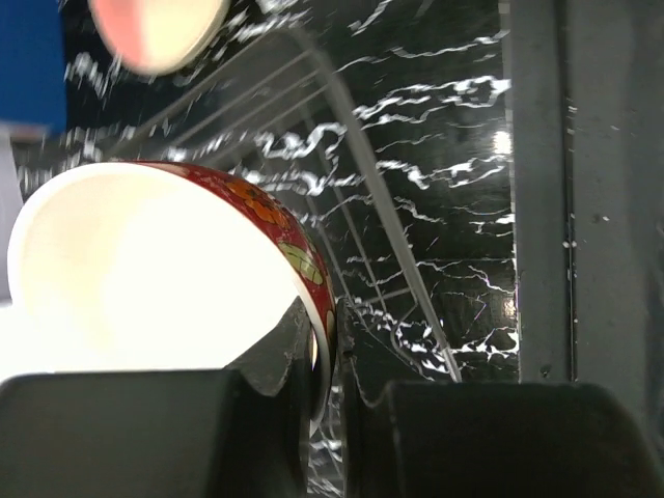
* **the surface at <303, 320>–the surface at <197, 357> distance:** 0.083 m
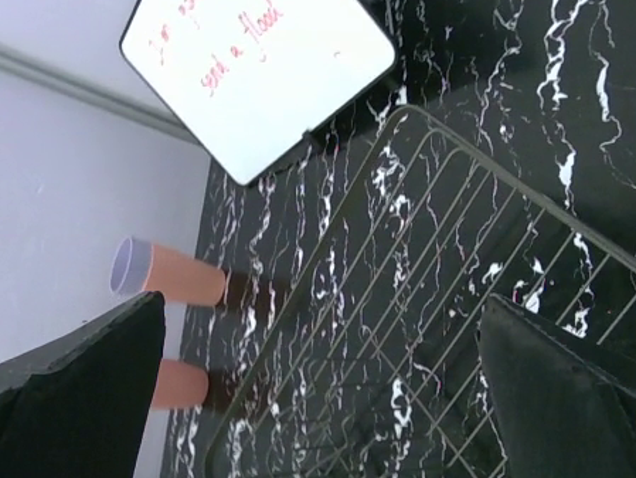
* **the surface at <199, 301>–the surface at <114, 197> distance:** 0.259 m
